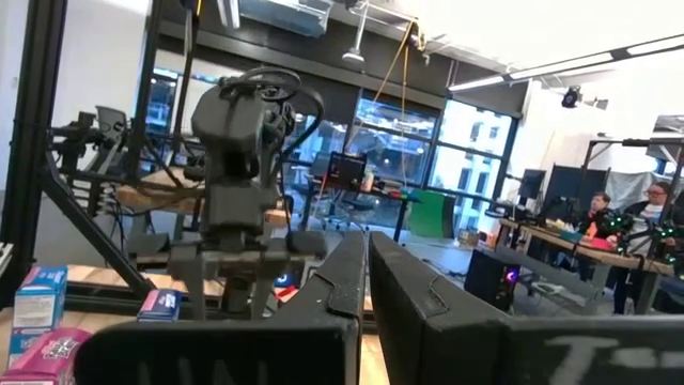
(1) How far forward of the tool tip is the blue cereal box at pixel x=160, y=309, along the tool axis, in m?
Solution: 0.262 m
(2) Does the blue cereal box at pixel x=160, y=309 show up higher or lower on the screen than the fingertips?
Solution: lower
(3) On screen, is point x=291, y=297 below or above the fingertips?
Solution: below
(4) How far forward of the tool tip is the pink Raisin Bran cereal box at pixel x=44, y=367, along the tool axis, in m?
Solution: 0.133 m
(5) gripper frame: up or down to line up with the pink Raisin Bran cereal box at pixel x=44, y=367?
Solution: down
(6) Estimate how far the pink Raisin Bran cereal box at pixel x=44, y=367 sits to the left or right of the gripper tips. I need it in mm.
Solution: left 272 mm
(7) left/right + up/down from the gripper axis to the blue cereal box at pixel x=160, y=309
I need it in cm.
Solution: left 23.9 cm / down 24.1 cm
